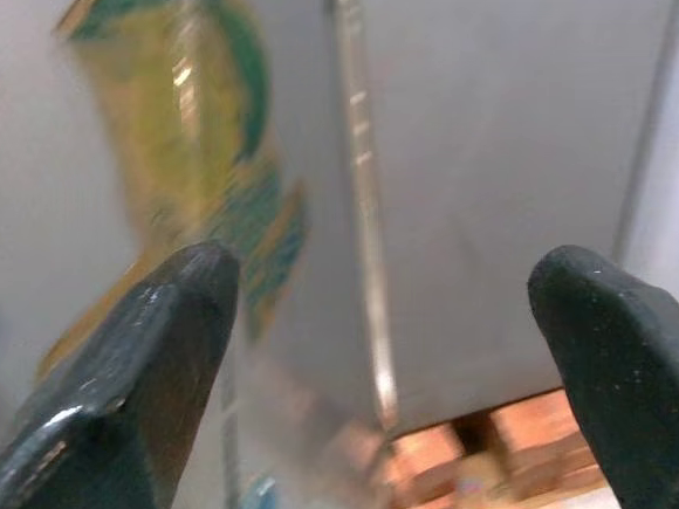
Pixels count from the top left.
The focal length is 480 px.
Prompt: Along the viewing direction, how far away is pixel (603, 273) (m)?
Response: 0.081 m

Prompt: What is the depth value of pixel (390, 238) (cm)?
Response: 64.6 cm

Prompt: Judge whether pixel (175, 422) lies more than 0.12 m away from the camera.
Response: no

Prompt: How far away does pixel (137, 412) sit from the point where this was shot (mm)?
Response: 62 mm

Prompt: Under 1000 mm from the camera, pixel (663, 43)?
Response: yes

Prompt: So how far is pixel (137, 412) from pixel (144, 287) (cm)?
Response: 2.1 cm

